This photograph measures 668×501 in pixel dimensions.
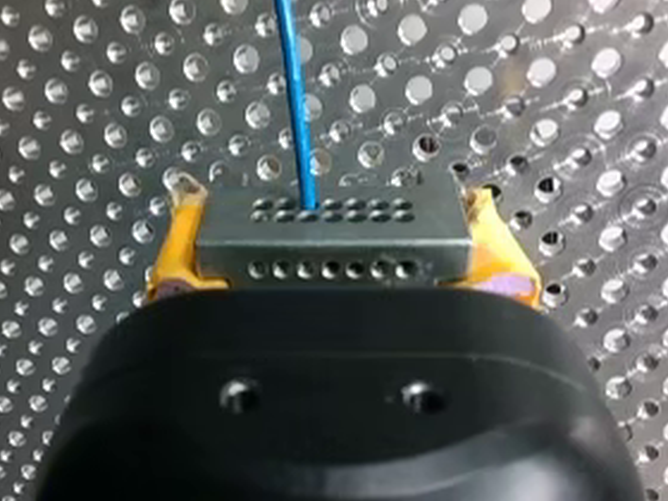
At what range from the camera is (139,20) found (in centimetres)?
26.3

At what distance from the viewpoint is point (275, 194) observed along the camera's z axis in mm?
124

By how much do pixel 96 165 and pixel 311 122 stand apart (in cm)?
9.3

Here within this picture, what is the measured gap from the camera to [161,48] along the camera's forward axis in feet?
0.872

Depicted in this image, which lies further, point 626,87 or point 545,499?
point 626,87

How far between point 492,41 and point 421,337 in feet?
0.597

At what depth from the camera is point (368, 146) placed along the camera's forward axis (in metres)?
0.262

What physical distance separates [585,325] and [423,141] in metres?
0.092

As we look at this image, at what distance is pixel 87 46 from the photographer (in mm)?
270

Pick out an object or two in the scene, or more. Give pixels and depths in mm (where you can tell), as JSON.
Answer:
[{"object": "blue cable", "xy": [292, 84]}, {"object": "connector", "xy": [330, 230], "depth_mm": 114}]

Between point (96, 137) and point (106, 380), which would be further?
point (96, 137)

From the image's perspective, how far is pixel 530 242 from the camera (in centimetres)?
26.2

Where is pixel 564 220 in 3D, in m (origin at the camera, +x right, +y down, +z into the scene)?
(0.081, -0.010, 0.257)

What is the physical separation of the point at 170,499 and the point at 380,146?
0.676 ft

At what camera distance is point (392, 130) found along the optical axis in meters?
0.259

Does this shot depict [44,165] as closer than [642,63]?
No

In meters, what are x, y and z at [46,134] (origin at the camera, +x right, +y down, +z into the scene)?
(-0.116, -0.047, 0.288)

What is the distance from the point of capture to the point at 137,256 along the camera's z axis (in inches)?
11.81
